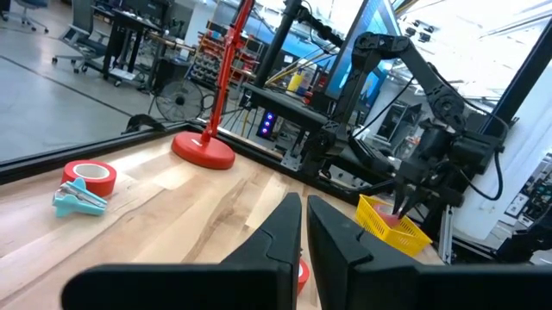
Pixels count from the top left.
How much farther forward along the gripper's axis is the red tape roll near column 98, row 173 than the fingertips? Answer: Approximately 10.4 inches.
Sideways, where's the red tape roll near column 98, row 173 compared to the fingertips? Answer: 10.4 inches left to line up with the red tape roll near column 98, row 173.
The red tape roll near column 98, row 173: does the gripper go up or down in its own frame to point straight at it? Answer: For pointing at the red tape roll near column 98, row 173, the required vertical shift in gripper coordinates is down.
